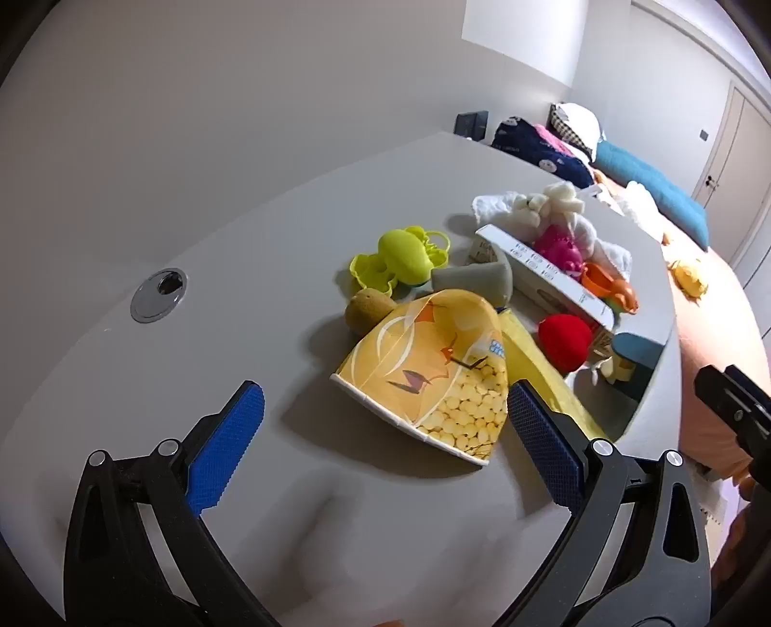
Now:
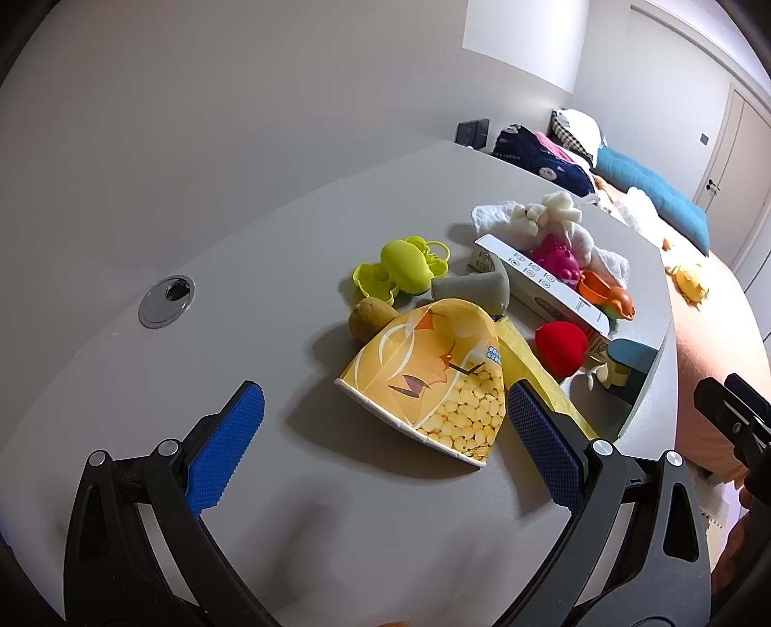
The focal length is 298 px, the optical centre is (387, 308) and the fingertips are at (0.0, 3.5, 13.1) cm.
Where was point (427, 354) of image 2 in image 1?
[428, 347]
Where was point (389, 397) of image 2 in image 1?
[387, 393]
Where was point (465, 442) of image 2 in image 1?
[468, 440]
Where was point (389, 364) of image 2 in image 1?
[387, 359]
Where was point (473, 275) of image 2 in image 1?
[475, 266]
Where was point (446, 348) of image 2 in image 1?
[447, 342]
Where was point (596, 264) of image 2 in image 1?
[599, 256]
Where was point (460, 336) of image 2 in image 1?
[462, 329]
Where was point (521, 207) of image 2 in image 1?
[523, 197]
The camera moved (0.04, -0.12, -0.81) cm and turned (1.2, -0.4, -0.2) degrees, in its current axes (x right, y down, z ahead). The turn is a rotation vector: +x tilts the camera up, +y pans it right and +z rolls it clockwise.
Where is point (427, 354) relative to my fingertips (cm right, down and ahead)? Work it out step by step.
In image 1: (428, 347)
Lens distortion: small
Corrected for the turn = (428, 347) rotated by (-1.2, 0.4, 0.2) degrees = (430, 354)
Shift in x = 430 − 427 = 3 px, too small to triangulate
Depth by eye ≈ 16.6 cm
Right of the camera = (x − centre x) × depth / focal length = (427 − 387) × 16.6 / 298 = 2.2 cm
Down from the camera = (y − centre y) × depth / focal length = (354 − 308) × 16.6 / 298 = 2.6 cm
Offset = (right, down, depth) − fingertips = (2.2, 2.6, 16.6) − (0.0, 3.5, 13.1) = (2.2, -0.9, 3.5) cm
Is that point where the fingertips would close? no
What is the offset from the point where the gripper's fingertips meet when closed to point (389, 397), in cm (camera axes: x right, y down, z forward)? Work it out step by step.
In image 1: (387, 393)
Lens distortion: small
Corrected for the turn = (387, 393) rotated by (-1.2, 0.4, 0.2) degrees = (389, 400)
Shift in y = 400 − 397 = 3 px, too small to triangulate
Depth by eye ≈ 14.9 cm
Right of the camera = (x − centre x) × depth / focal length = (389 − 387) × 14.9 / 298 = 0.1 cm
Down from the camera = (y − centre y) × depth / focal length = (397 − 308) × 14.9 / 298 = 4.5 cm
Offset = (right, down, depth) − fingertips = (0.1, 4.5, 14.9) − (0.0, 3.5, 13.1) = (0.1, 1.0, 1.8) cm
Is that point where the fingertips would close? maybe
